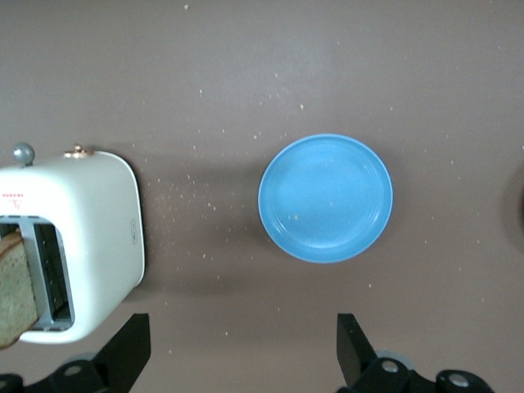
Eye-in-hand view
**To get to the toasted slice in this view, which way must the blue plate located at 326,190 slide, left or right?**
left

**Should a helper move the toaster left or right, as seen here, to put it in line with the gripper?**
right

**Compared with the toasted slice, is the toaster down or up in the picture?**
up

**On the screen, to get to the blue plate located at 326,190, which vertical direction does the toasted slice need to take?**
up

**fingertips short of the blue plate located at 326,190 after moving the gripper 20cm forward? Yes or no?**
yes

